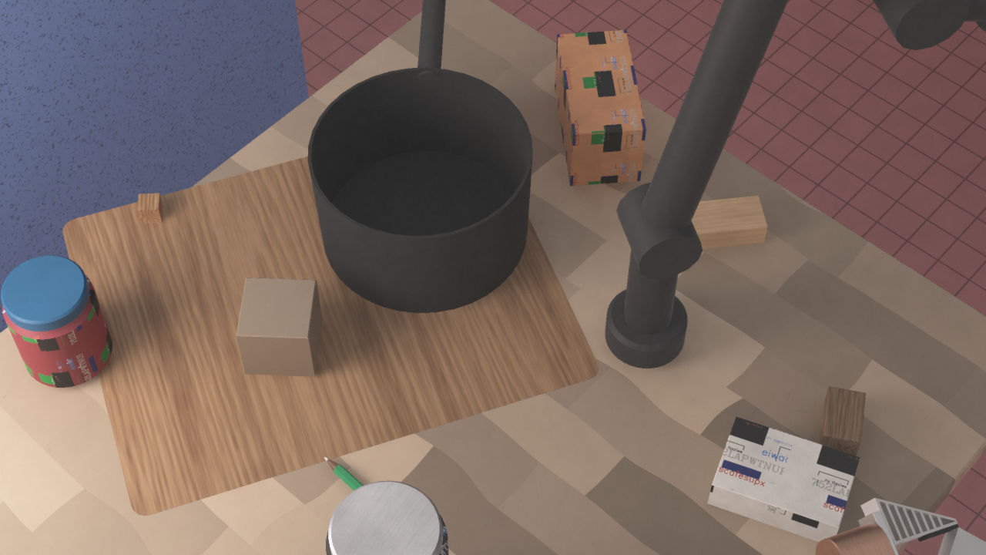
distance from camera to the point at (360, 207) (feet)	5
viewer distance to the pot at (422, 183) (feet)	5
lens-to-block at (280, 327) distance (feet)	4
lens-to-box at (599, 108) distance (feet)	5
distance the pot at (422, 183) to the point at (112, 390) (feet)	1
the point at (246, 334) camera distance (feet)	4
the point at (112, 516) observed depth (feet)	4
